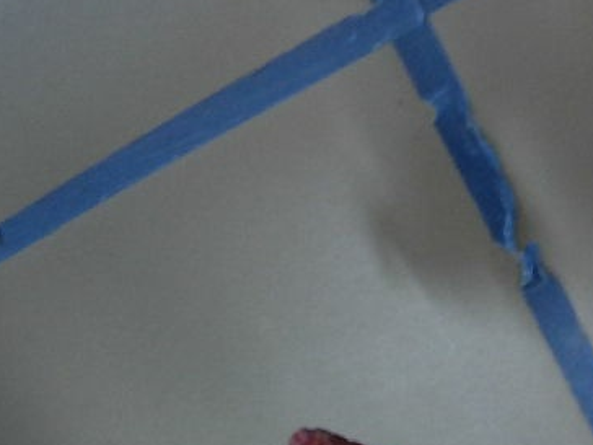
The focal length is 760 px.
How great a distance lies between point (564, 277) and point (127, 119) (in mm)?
120

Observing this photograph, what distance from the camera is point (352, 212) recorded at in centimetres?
19.4

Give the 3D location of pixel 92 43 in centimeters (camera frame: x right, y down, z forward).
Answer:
(-5.3, -4.7, 20.0)

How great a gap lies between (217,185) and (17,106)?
6.2 cm

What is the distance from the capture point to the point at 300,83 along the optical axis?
187 mm

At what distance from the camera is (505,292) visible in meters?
0.189

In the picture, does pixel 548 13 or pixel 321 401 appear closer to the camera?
pixel 548 13

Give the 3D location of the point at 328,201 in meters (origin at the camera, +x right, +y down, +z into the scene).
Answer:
(0.008, -0.005, 0.195)

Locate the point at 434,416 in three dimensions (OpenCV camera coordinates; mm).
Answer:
(38, 53, 206)

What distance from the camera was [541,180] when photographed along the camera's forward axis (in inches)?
7.00

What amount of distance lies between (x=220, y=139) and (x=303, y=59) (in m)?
0.031

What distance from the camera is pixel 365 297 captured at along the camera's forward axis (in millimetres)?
200

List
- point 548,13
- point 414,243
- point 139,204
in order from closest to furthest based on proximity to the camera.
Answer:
point 548,13
point 414,243
point 139,204

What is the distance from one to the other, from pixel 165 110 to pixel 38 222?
0.185 feet

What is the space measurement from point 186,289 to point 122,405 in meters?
0.050

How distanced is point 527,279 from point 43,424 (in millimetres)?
164

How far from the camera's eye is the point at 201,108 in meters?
0.197

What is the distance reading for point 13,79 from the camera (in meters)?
0.211

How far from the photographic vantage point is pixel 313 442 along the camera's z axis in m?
0.152

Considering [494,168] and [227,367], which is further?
[227,367]

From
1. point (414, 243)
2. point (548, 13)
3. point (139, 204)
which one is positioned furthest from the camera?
point (139, 204)

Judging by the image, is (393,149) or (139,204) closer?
(393,149)

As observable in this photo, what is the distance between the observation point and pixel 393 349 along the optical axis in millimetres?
203
